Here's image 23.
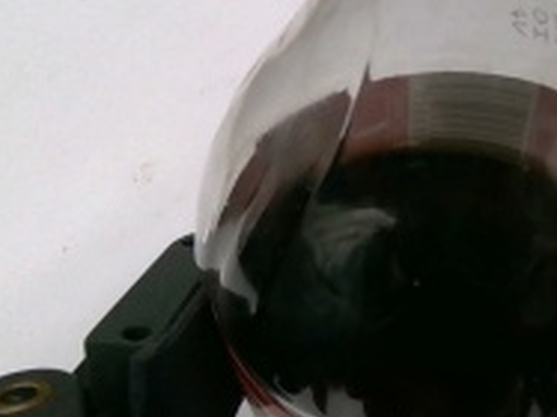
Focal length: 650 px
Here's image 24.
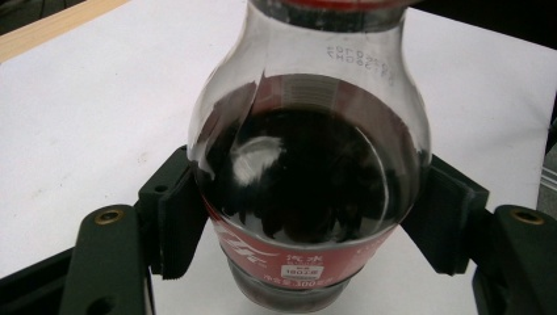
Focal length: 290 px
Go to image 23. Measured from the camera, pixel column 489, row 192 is 6.1 cm away.
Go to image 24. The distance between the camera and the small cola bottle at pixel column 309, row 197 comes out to 6.5 cm.
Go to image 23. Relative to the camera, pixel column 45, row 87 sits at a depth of 28.6 cm.
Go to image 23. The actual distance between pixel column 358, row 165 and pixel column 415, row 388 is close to 2.4 cm.
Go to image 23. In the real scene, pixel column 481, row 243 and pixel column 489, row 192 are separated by 0.5 cm, point to point.
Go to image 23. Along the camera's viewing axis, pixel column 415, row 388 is 6.5 cm out.
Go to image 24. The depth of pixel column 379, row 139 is 6.5 cm.
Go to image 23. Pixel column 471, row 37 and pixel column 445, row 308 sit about 2.6 cm from each other.
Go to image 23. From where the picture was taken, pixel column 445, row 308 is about 6.3 cm away.
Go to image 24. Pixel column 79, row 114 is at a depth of 25.3 cm.
